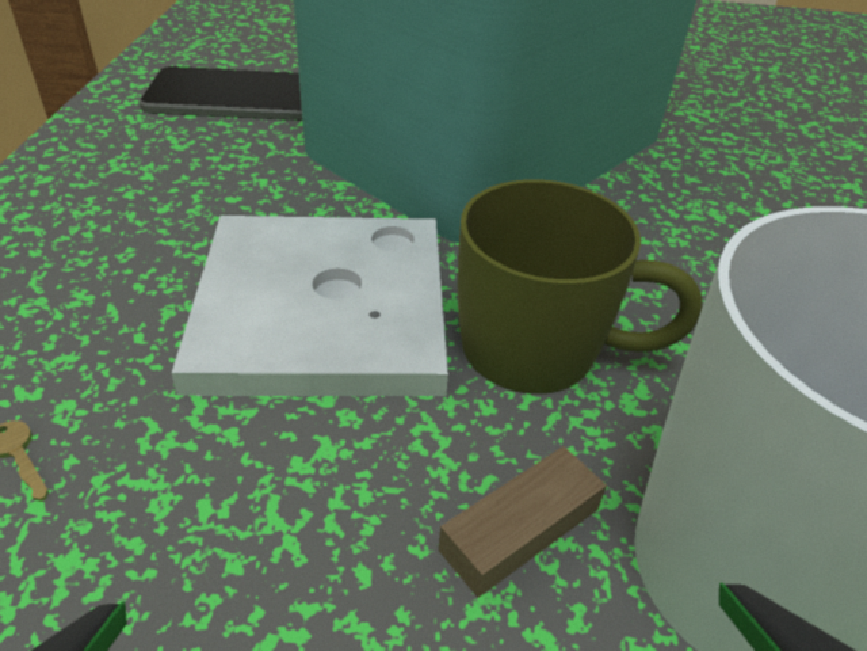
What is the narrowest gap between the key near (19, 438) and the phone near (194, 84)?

30 cm

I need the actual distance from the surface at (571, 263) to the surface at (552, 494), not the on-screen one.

14 cm

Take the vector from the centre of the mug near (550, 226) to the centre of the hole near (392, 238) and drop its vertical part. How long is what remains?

10 cm

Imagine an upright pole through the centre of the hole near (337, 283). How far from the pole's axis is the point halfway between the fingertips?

24 cm

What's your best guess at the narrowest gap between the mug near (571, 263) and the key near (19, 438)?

19 cm

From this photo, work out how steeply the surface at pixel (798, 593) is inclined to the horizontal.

87 degrees

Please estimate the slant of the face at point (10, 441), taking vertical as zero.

90 degrees

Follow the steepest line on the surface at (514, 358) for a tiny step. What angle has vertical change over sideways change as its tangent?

83 degrees

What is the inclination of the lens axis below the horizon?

42 degrees

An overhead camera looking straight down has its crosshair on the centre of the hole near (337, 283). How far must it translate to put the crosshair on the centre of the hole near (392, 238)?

5 cm

